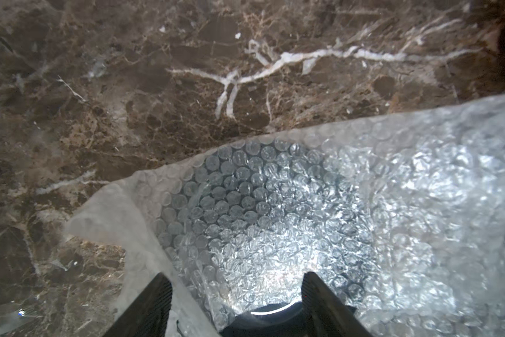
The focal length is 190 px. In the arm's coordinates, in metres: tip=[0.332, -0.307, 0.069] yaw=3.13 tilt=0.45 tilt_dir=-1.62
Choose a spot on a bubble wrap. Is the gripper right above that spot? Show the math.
Bubble wrap: pixel (377, 202)
Going straight down, the gripper lands at: (233, 248)
Gap right in the picture ~ 0.092 m
Gap up in the picture ~ 0.033 m
Picture right, in the arm's axes = (cos(yaw), sin(yaw)) = (cos(3.13), sin(3.13)) = (-1.000, 0.012)
Picture up, in the arm's axes = (-sin(yaw), cos(yaw)) = (-0.012, -1.000)
Move = gap right * picture right + gap up * picture up = 0.092 * (-1.000, 0.012) + 0.033 * (-0.012, -1.000) = (-0.092, -0.032) m
Target = tip + move = (0.332, -0.307) + (-0.092, -0.032) = (0.240, -0.339) m
Distance to move = sqrt((-0.092)**2 + (-0.032)**2) = 0.097 m
Lined up (within 0.02 m)? 0.097 >= 0.02, so no
